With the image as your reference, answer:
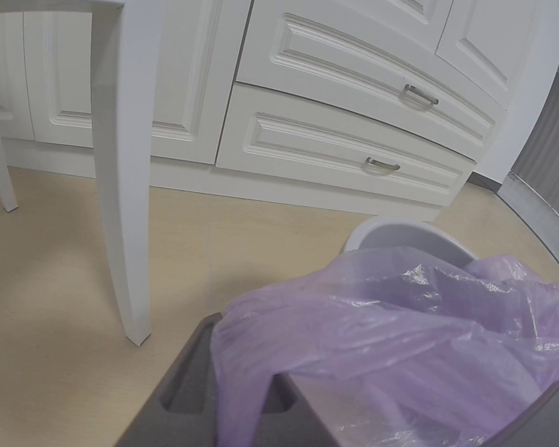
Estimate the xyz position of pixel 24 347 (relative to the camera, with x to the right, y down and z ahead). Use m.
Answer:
(-0.304, 0.174, 0.186)

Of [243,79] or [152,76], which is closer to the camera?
[152,76]

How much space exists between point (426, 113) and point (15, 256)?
0.87 m

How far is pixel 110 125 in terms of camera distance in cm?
9.3

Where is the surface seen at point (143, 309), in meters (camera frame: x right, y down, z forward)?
(-0.140, 0.096, 0.229)

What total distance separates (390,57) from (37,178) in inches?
31.18

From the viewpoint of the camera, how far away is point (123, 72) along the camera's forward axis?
0.260 ft

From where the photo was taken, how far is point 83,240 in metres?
0.33

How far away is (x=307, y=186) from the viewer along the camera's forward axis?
597 mm

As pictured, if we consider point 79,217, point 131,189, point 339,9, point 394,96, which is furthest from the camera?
point 394,96

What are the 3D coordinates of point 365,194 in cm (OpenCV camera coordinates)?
(23.5, -7.4, 66.7)

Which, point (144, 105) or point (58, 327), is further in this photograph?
point (58, 327)

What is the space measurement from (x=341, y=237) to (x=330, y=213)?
0.08 metres

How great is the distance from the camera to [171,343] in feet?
0.96

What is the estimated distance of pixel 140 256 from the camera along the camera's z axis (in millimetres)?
174

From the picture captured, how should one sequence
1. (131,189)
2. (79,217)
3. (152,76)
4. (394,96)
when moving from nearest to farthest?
(152,76), (131,189), (79,217), (394,96)

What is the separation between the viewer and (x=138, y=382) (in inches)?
9.40

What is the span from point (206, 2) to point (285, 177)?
1.260 feet

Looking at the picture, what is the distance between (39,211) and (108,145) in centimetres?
42.3

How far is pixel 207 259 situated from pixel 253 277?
0.09 m

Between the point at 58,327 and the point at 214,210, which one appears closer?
the point at 58,327

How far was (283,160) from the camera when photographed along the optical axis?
519 mm

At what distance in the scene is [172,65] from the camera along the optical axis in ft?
1.08
